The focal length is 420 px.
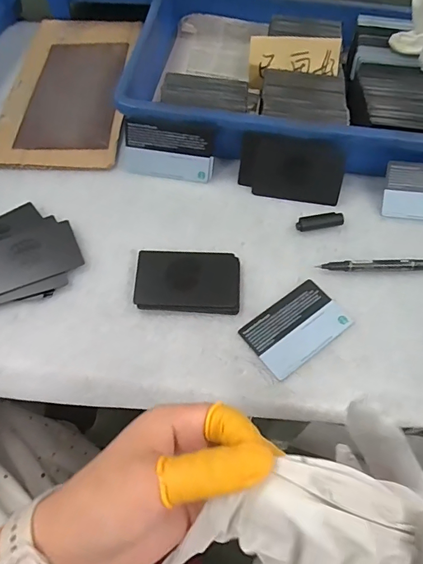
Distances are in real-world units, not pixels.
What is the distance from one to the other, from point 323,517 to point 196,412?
3.00 inches

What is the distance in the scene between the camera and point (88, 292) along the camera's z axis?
354 mm

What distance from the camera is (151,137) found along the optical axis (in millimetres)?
403

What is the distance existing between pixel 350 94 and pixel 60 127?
304 mm

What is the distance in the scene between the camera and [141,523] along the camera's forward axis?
18.6cm

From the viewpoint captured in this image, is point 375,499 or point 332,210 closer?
point 375,499

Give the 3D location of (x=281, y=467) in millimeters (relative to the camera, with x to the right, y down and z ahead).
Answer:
(31, 82, 185)

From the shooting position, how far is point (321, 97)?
0.417 meters

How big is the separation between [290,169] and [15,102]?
1.016 feet

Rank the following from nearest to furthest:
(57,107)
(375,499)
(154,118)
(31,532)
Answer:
(375,499) → (31,532) → (154,118) → (57,107)

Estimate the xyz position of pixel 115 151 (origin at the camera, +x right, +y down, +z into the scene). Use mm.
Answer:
(-101, -136, 437)

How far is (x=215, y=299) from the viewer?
356 millimetres

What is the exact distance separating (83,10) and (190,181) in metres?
0.328

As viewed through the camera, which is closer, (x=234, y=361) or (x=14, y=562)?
(x=14, y=562)

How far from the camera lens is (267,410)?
318 millimetres

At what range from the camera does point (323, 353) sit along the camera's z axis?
1.104 ft

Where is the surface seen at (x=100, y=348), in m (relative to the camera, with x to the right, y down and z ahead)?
(-0.088, 0.053, 0.332)

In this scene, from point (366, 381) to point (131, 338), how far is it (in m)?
0.189

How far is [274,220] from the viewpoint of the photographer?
40.4 centimetres

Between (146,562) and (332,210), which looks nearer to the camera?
(146,562)

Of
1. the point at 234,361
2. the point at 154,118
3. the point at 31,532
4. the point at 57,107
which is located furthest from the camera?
the point at 57,107

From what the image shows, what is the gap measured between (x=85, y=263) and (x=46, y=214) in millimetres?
68

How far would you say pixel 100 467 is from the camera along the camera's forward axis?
20.2 cm
